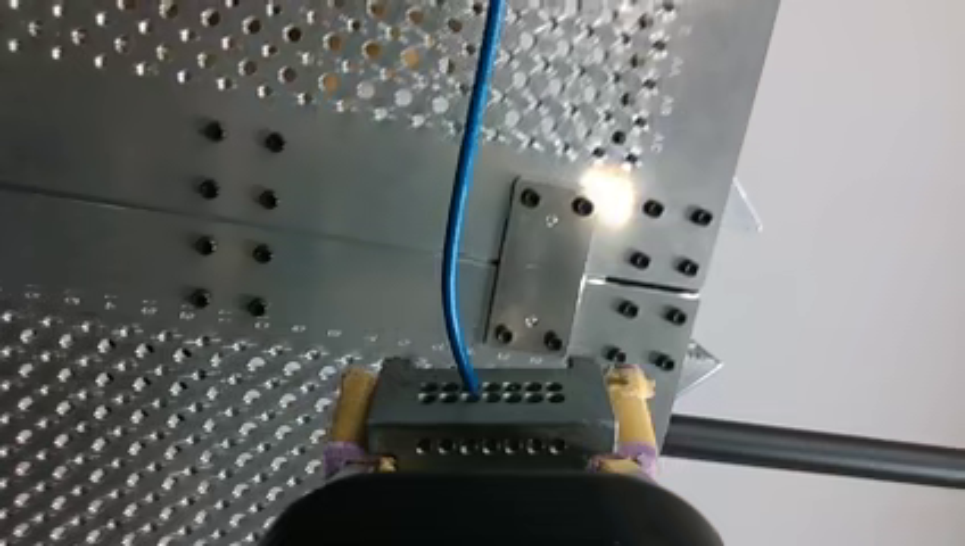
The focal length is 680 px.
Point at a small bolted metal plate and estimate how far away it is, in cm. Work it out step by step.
Position in the image: (540, 274)
Endpoints: (524, 351), (557, 188)
Apparent span = √((557 - 524)² + (351 - 188)²) = 166 px
Actual span ≈ 9.6 cm
Depth = focal length × actual span / apparent span = 680 × 9.6 / 166 = 39.3 cm
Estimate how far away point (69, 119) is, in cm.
34.9
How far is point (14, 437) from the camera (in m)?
0.387
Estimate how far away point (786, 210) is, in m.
0.424
